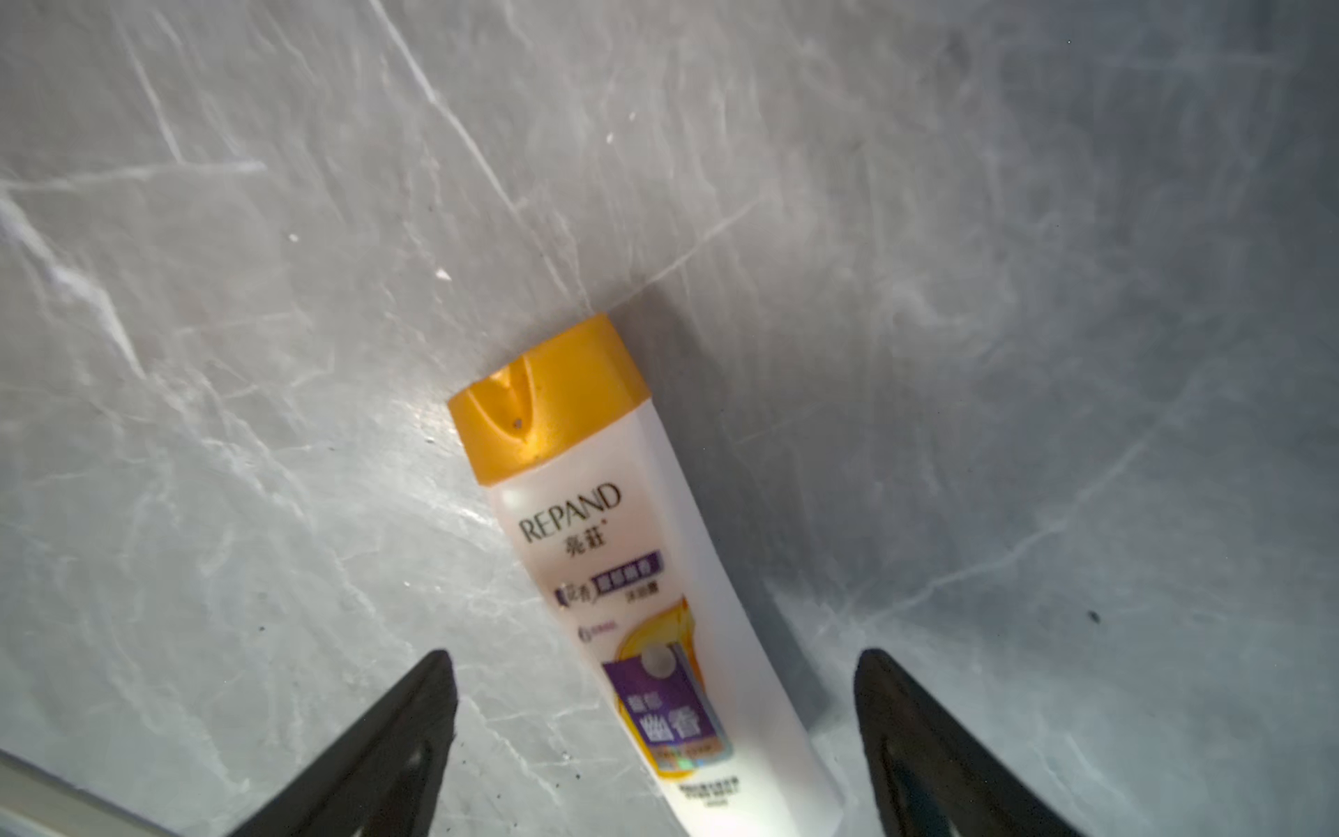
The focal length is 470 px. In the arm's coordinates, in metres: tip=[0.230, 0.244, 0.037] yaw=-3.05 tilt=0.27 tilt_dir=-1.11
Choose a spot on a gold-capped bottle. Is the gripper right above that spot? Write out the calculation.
Gold-capped bottle: at (637, 579)
Spot straight below the gripper: (658, 675)
Error right in the image ≈ -0.005 m
Error up in the image ≈ 0.020 m
Image right, in the arm's axes = (cos(yaw), sin(yaw)) = (cos(-3.05), sin(-3.05)) = (-0.996, -0.091)
Image up, in the arm's axes = (-sin(yaw), cos(yaw)) = (0.091, -0.996)
Move = error right × image right + error up × image up = -0.005 × (-0.996, -0.091) + 0.020 × (0.091, -0.996) = (0.007, -0.019) m
Goal = tip + move = (0.230, 0.244) + (0.007, -0.019) = (0.237, 0.225) m
Distance to move = √(0.007² + (-0.019)²) = 0.02025 m
Lined up (within 0.02 m)? 0.02025 ≥ 0.02, so no
